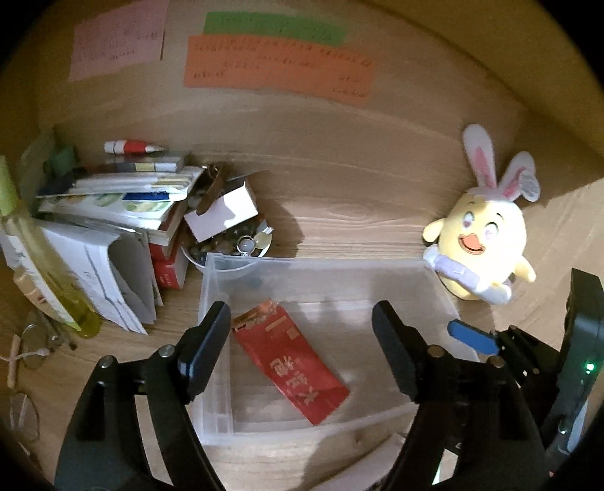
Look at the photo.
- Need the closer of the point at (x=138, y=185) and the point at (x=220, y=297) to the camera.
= point at (x=138, y=185)
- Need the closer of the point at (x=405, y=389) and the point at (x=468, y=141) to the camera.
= point at (x=405, y=389)
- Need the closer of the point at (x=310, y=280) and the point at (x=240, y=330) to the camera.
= point at (x=240, y=330)
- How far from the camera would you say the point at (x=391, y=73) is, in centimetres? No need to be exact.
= 20
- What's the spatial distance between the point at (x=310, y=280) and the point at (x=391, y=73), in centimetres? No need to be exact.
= 26
